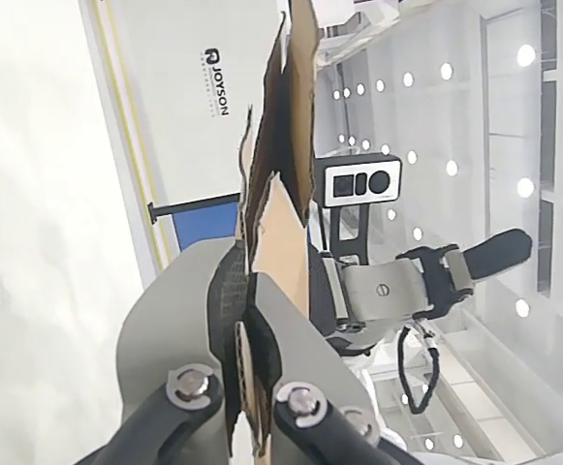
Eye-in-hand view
Query: Answer this for the image: the spot at (189, 121) closer to the camera than the spot at (473, 174)? (Y/N)
Result: Y
Query: Answer this for the image: the spot at (436, 192) closer to the camera than the spot at (171, 200)? (Y/N)
Result: N
Query: Answer this for the image: the spot at (414, 45) closer to the camera than the spot at (467, 47)? (Y/N)
Result: N
Query: What's the 3D distance the spot at (467, 47) to the spot at (189, 121)? Reply in plain English.
Result: As the crow flies, the spot at (467, 47) to the spot at (189, 121) is 4.30 metres.
Query: Tell me the distance from the camera to the spot at (122, 96). Reply in plain English.
Result: The estimated depth of the spot at (122, 96) from the camera is 2.95 metres.
